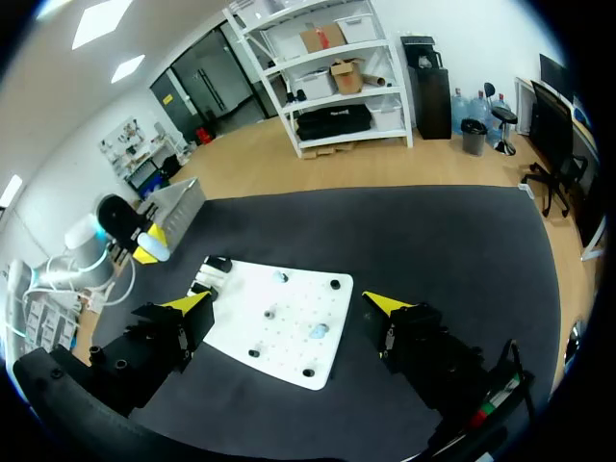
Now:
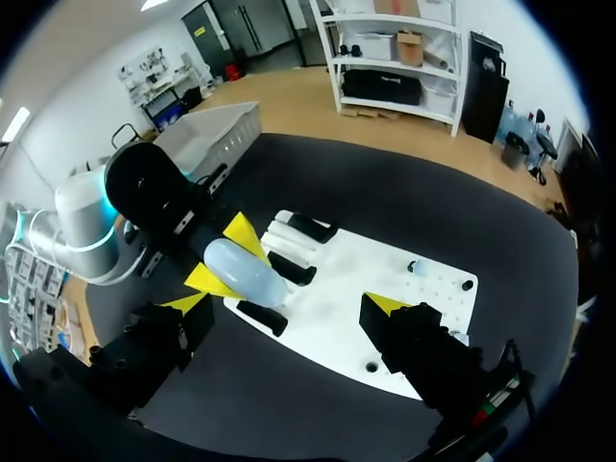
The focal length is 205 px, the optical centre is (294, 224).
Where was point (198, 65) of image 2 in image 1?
[172, 133]
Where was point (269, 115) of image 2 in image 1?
[241, 173]
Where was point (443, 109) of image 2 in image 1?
[393, 124]
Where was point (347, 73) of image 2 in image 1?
[300, 118]
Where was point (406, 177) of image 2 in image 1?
[294, 210]
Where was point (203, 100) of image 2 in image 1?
[181, 167]
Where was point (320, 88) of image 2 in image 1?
[282, 137]
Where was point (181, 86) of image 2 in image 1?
[159, 155]
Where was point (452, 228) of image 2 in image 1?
[329, 240]
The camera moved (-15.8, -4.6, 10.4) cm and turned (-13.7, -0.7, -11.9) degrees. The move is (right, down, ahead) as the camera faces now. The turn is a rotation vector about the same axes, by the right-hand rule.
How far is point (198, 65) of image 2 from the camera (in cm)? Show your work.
Match in image 1: (172, 133)
Lens distortion: too large to triangulate
Estimated depth: about 357.0 cm
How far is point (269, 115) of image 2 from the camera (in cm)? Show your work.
Match in image 1: (241, 173)
Lens distortion: too large to triangulate
Estimated depth: about 211.3 cm
